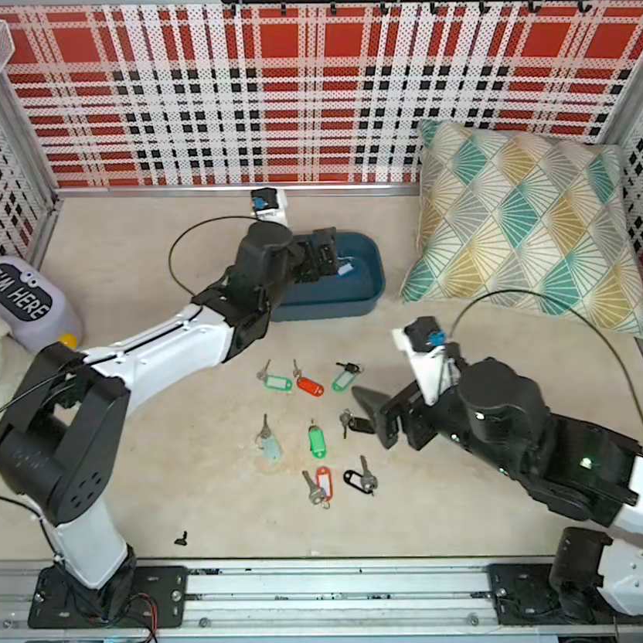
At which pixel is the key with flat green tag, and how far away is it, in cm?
(280, 384), 94.9 cm
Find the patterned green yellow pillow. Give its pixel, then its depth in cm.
(490, 224), 96.8 cm
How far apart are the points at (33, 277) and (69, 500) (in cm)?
58.3
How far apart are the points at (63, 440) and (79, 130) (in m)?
0.85
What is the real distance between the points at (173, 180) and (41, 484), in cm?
88.8
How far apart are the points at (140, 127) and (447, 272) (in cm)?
68.1
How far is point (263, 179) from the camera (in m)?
1.28
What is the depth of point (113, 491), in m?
0.85
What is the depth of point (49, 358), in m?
0.50
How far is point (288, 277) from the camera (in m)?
0.77
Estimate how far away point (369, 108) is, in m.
1.15
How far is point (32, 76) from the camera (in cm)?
106.4
